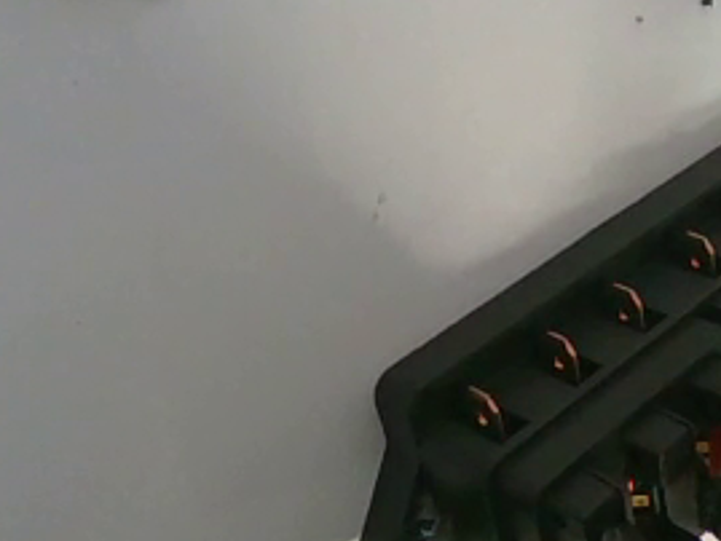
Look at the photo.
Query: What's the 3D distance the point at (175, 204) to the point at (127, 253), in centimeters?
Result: 0.7
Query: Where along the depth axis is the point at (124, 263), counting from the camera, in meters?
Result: 0.120
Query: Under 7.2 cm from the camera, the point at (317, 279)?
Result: no
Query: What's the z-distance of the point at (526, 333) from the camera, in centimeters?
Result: 15.0
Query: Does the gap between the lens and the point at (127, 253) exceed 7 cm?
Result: yes
